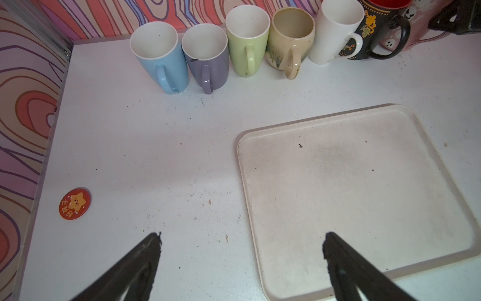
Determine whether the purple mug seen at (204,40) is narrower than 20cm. Yes
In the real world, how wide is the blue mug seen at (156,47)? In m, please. I'd say 0.073m.
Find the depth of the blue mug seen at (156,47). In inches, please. I'd estimate 12.9in.
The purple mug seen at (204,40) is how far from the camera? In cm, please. Its depth is about 34.3cm.
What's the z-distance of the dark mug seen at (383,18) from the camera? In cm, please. Looks like 32.2cm.
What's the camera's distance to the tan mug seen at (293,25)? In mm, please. 357mm.
